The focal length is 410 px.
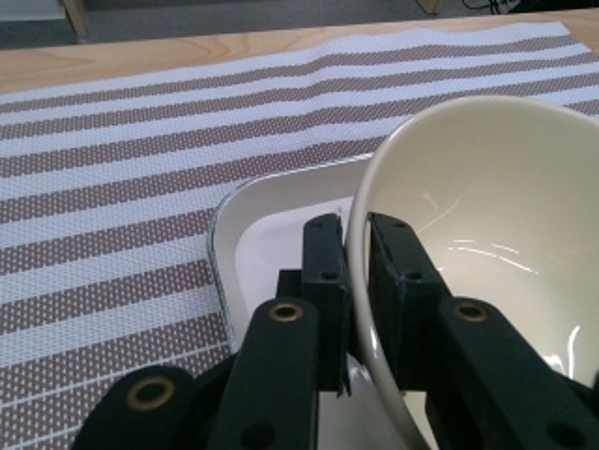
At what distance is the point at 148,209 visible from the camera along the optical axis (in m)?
0.170

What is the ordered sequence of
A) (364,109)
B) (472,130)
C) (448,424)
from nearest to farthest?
(448,424), (472,130), (364,109)

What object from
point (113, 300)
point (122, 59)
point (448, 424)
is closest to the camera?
point (448, 424)

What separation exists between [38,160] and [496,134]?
0.182 meters

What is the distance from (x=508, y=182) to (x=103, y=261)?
0.487 feet

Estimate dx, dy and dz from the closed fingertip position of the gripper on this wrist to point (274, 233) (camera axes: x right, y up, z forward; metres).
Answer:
(-0.024, 0.004, 0.056)

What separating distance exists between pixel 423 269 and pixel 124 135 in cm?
16.2

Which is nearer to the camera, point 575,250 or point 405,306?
point 405,306

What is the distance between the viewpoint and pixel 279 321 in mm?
67

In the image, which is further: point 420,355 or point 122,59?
point 122,59

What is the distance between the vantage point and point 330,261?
0.269 feet

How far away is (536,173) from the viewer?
0.423 ft

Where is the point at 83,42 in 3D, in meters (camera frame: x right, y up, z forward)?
(-0.585, 0.495, 1.113)

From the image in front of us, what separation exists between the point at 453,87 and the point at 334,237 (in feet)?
0.606

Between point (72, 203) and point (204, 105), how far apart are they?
0.079m

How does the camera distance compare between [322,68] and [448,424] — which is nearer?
[448,424]

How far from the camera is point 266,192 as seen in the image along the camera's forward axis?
0.548 ft

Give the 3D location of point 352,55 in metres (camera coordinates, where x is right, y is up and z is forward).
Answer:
(0.032, 0.101, 0.242)

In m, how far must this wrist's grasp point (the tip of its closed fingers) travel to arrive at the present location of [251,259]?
0.058

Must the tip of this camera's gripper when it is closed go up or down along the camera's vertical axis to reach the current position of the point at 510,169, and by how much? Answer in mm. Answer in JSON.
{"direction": "up", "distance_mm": 26}

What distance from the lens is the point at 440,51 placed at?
0.830 ft

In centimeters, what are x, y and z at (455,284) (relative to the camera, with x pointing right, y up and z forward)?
(5.8, -2.2, 14.9)

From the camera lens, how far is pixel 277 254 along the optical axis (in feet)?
0.537

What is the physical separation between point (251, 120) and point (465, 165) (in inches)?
4.39

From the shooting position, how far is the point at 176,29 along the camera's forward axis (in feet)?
3.996

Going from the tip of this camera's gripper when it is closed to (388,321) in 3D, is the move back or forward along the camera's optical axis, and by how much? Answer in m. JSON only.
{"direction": "back", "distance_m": 0.035}

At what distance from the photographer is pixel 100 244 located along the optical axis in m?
0.159
